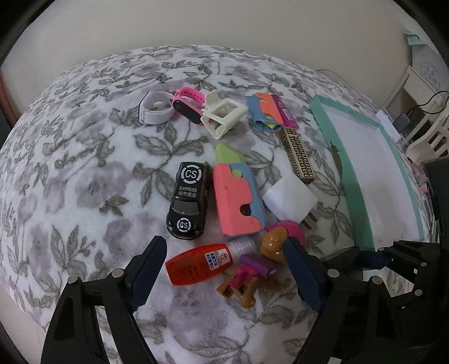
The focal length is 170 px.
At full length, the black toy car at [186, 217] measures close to 2.6 inches.
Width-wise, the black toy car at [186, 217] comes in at 1.2 inches.
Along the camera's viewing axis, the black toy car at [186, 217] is 5.4 inches out.
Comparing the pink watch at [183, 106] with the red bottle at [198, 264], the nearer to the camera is the red bottle.
